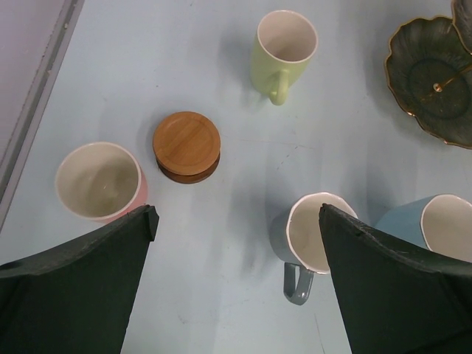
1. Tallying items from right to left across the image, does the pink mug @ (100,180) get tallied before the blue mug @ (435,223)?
no
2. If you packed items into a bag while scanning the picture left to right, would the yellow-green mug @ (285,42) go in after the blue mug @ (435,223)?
no
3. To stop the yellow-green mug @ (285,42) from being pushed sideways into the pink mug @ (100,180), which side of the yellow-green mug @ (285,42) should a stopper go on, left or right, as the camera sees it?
left
